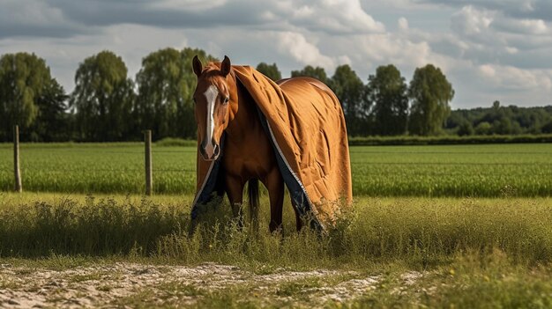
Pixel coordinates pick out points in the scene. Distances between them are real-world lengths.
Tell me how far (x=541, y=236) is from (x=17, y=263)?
21.1 ft

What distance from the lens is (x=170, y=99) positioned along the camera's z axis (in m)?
74.8

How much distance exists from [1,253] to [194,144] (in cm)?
5232

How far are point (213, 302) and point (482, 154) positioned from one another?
39368mm

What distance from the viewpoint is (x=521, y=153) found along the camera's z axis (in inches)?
1774

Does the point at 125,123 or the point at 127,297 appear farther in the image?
the point at 125,123

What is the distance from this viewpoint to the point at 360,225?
11.0 meters

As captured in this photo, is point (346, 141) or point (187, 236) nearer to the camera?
point (187, 236)

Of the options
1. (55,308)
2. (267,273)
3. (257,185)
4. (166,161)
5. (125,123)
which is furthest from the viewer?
(125,123)

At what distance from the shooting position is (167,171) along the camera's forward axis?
88.9ft

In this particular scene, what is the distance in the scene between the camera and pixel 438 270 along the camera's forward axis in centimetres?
950

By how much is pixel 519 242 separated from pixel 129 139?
6566cm

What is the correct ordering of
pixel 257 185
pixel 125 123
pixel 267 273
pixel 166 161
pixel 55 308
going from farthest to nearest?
pixel 125 123, pixel 166 161, pixel 257 185, pixel 267 273, pixel 55 308

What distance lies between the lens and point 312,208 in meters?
10.9

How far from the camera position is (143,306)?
295 inches

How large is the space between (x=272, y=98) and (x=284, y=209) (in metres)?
2.14

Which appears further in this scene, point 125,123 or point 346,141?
point 125,123

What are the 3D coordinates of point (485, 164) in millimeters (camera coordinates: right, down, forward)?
(7959, 369, 32719)

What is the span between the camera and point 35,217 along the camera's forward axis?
490 inches

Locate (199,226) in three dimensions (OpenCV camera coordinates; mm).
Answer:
(-973, 922, 10977)

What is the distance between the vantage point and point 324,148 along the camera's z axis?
11.9m

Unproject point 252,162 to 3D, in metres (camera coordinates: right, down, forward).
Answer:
(-0.29, 0.10, 10.70)

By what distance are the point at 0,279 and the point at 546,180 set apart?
17.2 meters
